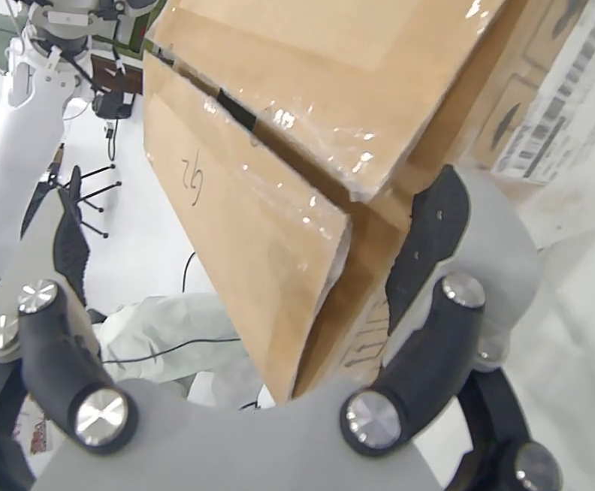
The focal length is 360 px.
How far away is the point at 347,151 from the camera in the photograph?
11.9 centimetres

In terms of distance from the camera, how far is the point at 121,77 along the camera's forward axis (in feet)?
8.42

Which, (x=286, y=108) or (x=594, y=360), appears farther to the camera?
(x=594, y=360)

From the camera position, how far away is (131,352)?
2.881 ft

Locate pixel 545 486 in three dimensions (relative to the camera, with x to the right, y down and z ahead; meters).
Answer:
(0.040, 0.039, 0.066)

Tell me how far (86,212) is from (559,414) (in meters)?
4.10

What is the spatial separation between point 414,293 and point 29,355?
0.08m

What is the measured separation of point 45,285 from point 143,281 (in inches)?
101.40

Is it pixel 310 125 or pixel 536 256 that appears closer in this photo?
pixel 536 256

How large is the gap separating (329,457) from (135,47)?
2023 mm

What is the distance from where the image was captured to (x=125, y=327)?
849 millimetres

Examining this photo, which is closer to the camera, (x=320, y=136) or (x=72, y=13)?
(x=320, y=136)

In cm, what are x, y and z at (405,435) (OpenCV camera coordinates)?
(1.6, 2.9, 6.2)

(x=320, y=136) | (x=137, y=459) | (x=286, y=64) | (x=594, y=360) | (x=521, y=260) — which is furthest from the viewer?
(x=594, y=360)

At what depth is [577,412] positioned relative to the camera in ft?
0.78

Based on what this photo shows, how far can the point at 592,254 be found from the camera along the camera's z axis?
22.5 cm

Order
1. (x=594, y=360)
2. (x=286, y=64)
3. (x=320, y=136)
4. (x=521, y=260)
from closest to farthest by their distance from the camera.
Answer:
(x=521, y=260) → (x=320, y=136) → (x=286, y=64) → (x=594, y=360)

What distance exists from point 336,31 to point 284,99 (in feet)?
0.12

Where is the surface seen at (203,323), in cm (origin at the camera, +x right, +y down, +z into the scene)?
(-24.4, 19.7, 91.7)

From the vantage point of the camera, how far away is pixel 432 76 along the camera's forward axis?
0.344 ft

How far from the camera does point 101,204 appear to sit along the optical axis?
3.46 m

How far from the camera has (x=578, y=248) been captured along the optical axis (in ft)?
0.76

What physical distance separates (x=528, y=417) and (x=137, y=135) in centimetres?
312.8
